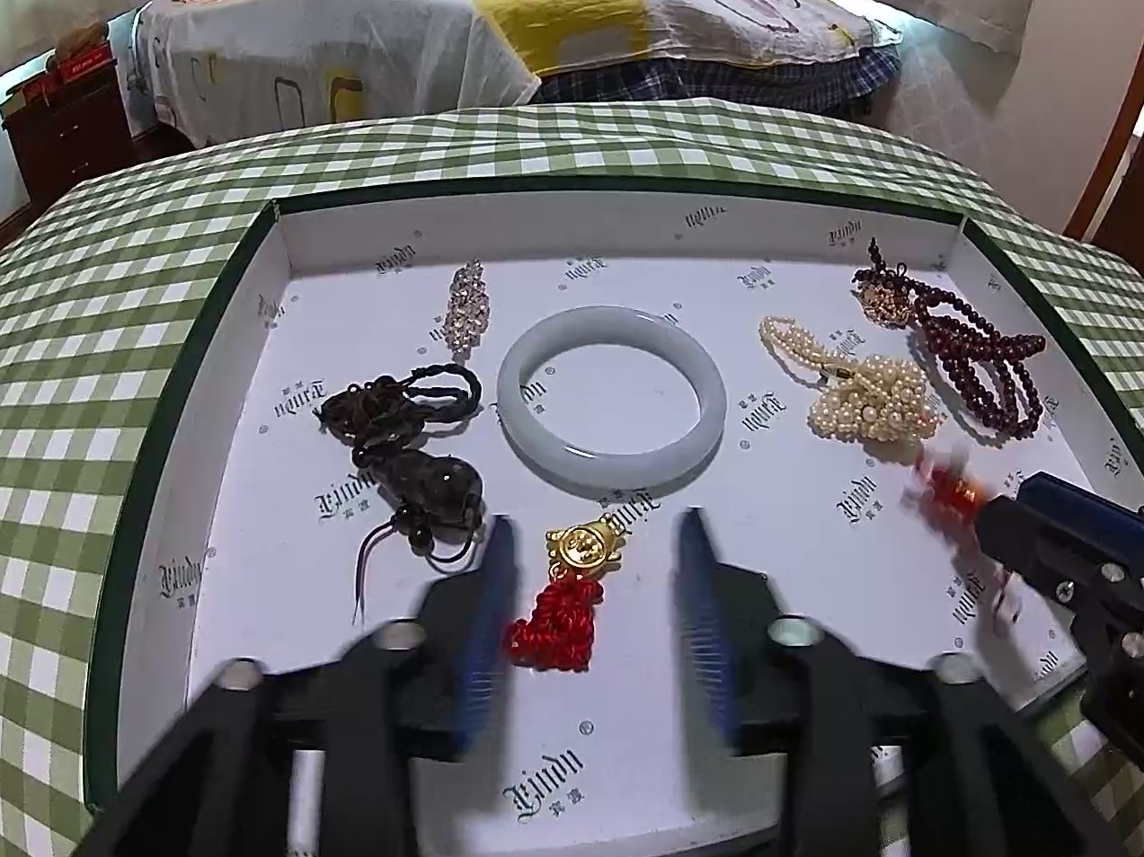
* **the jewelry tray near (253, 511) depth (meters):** 0.132
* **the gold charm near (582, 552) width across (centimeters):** 1.9
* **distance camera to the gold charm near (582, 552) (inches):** 5.1
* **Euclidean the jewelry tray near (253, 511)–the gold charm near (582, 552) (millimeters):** 94
